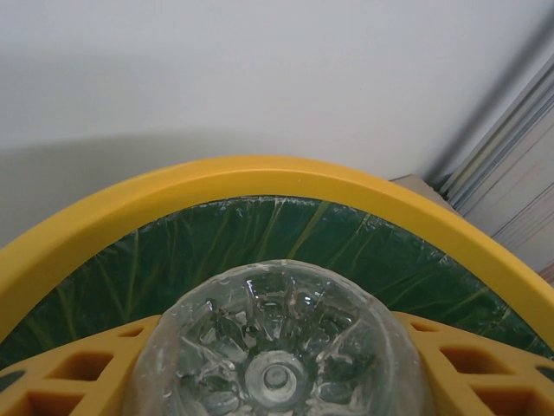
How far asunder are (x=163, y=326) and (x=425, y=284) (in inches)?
6.71

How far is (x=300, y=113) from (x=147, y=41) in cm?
21.8

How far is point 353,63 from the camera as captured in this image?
0.43 meters

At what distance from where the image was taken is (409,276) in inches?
8.09

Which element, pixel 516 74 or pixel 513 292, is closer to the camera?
pixel 513 292

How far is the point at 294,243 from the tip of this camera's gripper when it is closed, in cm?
11.8

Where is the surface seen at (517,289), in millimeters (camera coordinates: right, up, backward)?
(128, -44, -175)

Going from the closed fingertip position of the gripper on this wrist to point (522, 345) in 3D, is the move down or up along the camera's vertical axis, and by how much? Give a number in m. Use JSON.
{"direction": "down", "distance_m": 0.038}

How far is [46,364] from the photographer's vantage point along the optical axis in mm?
68

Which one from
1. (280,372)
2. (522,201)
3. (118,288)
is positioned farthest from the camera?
(522,201)

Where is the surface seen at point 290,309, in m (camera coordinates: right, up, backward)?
(0.004, -0.026, -0.086)

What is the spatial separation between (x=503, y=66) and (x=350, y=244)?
2.118 feet

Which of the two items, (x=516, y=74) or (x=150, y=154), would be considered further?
(x=516, y=74)

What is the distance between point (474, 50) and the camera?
55.3cm

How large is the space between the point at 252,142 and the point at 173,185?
302 millimetres

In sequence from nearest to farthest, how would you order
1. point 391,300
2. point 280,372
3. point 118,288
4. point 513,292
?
1. point 280,372
2. point 118,288
3. point 513,292
4. point 391,300

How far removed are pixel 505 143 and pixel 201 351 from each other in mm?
793

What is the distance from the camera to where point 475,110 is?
2.342ft

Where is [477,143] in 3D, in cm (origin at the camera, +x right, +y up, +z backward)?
(44.4, 13.6, -72.8)

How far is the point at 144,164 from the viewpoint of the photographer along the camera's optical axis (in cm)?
38.3

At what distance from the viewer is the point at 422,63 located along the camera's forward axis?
506mm

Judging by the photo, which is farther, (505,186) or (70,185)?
(505,186)

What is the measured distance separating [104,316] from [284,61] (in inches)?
12.76

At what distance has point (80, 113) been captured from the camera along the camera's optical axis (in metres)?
0.30

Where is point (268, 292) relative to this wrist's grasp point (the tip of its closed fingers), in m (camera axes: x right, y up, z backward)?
(-0.002, 0.012, 0.006)

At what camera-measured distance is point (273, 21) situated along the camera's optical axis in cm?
33.4

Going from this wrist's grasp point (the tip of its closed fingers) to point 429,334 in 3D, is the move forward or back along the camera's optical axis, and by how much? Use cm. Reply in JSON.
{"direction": "back", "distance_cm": 1.9}
